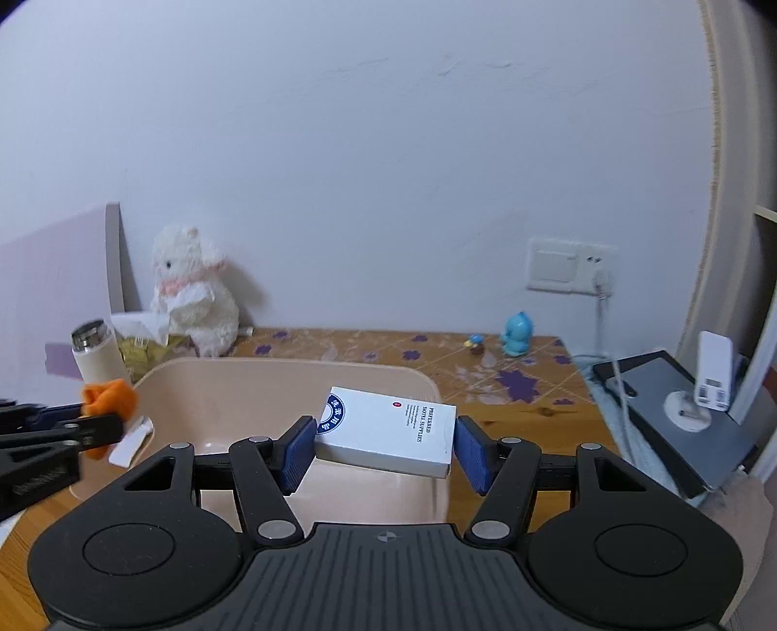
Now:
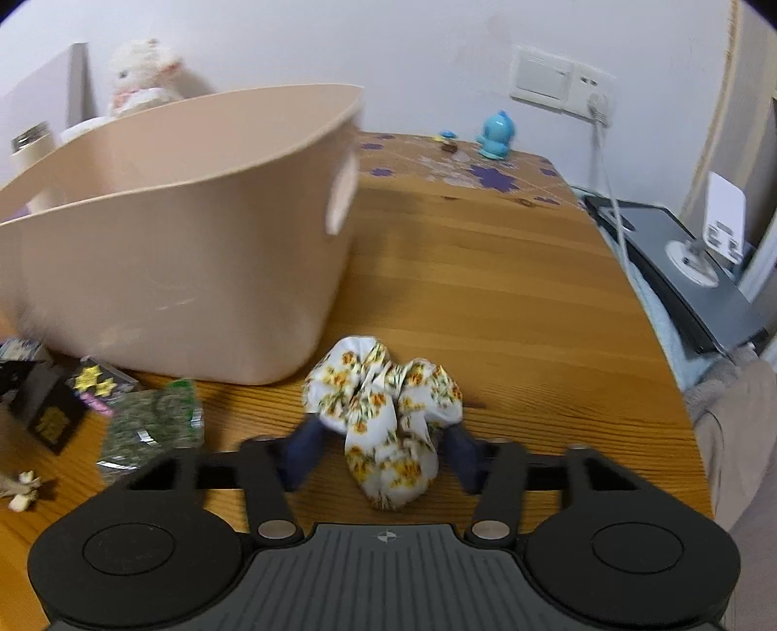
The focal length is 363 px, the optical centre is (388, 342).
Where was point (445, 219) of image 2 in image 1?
hidden
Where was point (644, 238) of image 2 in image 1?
[644, 400]
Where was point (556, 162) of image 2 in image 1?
[567, 340]
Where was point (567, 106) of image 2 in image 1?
[575, 286]
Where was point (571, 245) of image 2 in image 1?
hidden
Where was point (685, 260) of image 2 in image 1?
[681, 412]
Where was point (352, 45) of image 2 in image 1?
[385, 250]
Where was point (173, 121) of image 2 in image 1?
[255, 375]
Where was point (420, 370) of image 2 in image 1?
hidden
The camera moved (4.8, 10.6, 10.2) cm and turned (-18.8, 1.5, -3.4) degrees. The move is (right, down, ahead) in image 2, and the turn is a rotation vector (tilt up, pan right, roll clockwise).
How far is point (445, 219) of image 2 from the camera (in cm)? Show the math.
Match in image 1: hidden, so can't triangulate
Depth by eye ≈ 30.9 cm
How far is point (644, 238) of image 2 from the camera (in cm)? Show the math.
Match in image 1: (644, 400)
Lens distortion: too large to triangulate
Depth by eye ≈ 40.5 cm
